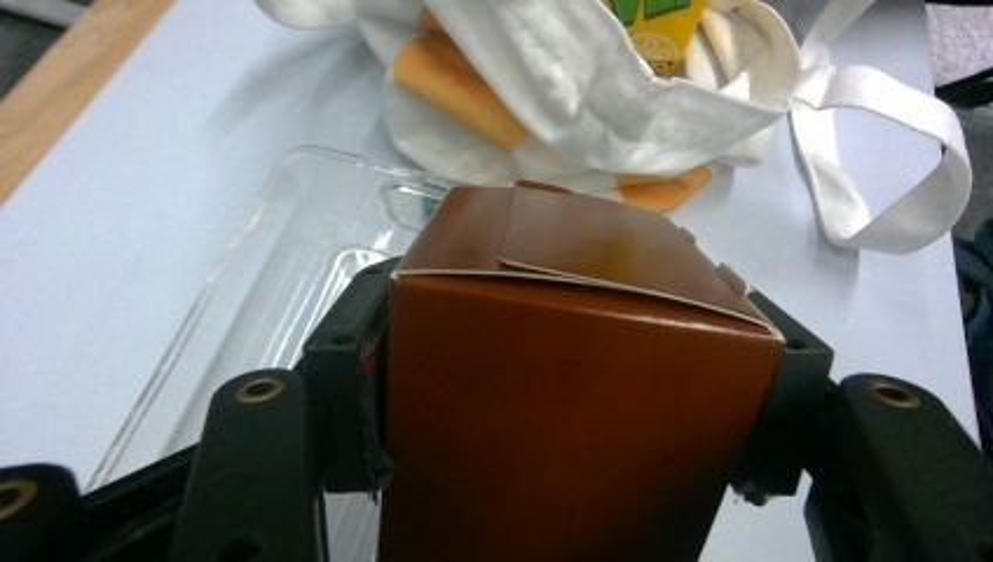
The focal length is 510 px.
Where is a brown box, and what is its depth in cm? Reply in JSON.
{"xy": [589, 347], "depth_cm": 7.1}
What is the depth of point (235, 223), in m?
0.27
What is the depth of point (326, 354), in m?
0.07
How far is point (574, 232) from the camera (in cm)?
9.1
